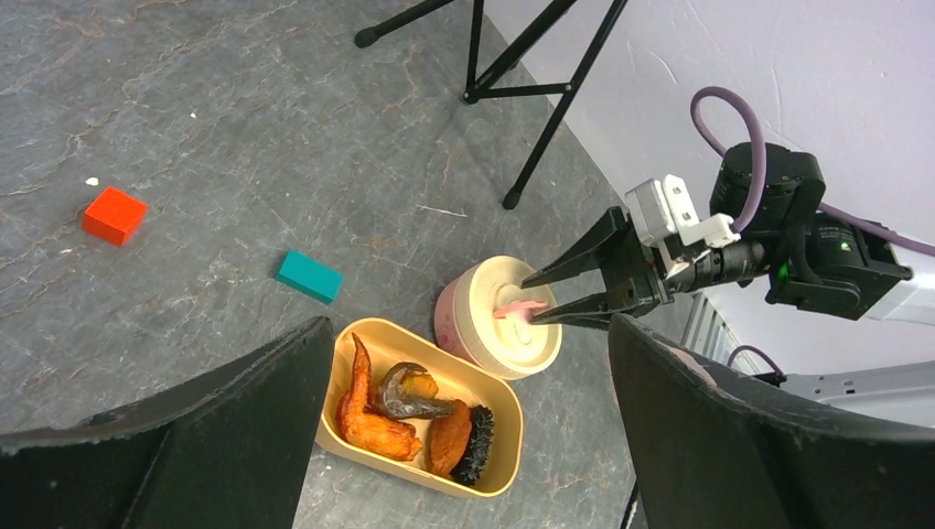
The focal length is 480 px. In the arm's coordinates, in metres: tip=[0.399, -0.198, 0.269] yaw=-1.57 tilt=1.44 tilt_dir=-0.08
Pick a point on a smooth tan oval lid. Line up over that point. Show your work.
Smooth tan oval lid: at (524, 344)
Where the gripper would land: (261, 448)
Offset right in the picture ≈ 0.198 m
Offset up in the picture ≈ 0.103 m
Picture right, in the arm's axes = (cos(yaw), sin(yaw)) = (cos(-1.57), sin(-1.57)) = (0.001, -1.000)
Picture up, in the arm's axes = (-sin(yaw), cos(yaw)) = (1.000, 0.001)
Move = offset right · picture right + offset up · picture up = 0.198 · (0.001, -1.000) + 0.103 · (1.000, 0.001) = (0.103, -0.198) m
Target = tip + move = (0.399, -0.198) + (0.103, -0.198) = (0.502, -0.396) m
Distance to move = √(0.103² + (-0.198)²) = 0.223 m
Lined up to begin with (within 0.02 m)? 0.223 ≥ 0.02, so no
